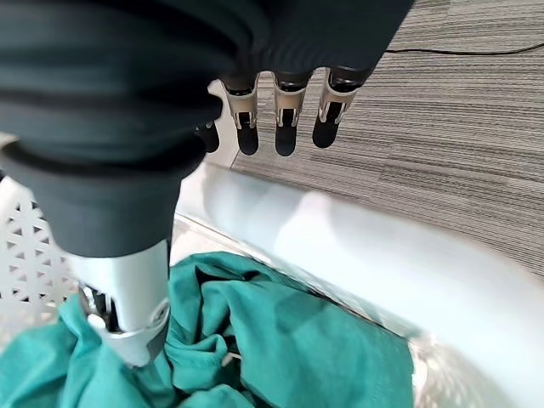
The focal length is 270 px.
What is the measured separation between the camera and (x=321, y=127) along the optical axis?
0.158 m

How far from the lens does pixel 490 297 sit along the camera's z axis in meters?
0.074

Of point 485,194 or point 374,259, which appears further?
point 485,194

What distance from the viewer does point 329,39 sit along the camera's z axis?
0.070m

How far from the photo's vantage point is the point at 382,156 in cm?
58.9

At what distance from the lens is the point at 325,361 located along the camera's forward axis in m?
0.142

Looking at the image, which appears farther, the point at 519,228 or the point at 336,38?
the point at 519,228

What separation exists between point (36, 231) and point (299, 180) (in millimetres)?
553

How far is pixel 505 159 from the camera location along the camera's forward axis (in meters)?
0.484

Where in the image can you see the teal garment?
[290,340]

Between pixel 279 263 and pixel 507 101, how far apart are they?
2.103ft

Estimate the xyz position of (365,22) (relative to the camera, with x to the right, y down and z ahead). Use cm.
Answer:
(2.7, -4.8, 6.7)

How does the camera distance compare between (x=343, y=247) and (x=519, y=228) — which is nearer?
(x=343, y=247)

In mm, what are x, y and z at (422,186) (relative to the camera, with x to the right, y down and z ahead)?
(322, -60, 534)

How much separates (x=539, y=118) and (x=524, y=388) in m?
0.641

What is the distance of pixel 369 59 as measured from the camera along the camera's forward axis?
8.4 cm

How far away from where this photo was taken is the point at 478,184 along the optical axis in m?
0.492

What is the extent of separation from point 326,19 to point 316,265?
0.094 m
